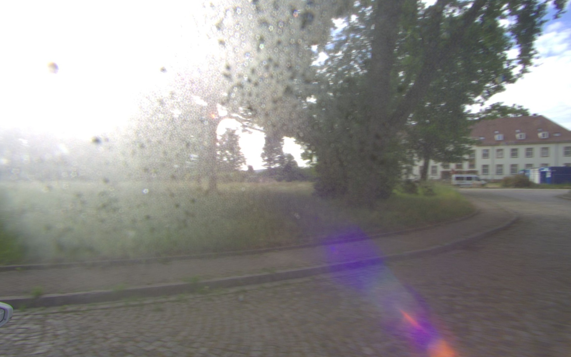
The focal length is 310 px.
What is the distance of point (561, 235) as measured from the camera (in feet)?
27.5

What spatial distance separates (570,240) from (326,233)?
6.20 meters

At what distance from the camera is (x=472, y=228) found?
9.45m

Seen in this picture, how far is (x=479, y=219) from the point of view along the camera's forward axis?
37.7 feet

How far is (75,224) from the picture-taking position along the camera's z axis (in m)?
6.43

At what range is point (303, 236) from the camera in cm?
726

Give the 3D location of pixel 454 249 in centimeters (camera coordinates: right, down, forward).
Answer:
(400, 161, 728)

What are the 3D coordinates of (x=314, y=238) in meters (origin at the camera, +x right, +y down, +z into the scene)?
(0.67, 1.34, 7.15)

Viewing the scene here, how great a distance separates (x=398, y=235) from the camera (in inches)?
320

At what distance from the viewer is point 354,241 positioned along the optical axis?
7.33 meters

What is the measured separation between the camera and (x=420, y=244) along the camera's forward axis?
7155mm

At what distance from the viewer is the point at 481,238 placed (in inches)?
324

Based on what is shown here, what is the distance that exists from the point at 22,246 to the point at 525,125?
99000 mm

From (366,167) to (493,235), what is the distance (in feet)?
15.4

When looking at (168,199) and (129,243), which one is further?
(168,199)

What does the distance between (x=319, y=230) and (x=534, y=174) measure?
64.7m

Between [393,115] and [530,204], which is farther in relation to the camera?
[530,204]

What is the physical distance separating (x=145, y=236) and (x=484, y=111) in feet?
122

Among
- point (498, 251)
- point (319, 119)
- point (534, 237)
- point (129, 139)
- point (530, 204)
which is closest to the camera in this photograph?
point (498, 251)

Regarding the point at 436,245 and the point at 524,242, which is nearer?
the point at 436,245

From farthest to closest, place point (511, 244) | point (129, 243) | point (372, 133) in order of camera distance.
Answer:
point (372, 133)
point (511, 244)
point (129, 243)

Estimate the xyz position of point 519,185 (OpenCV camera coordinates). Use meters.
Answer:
(36.09, 1.11, 47.65)

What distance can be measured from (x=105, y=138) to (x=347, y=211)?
27.2 meters
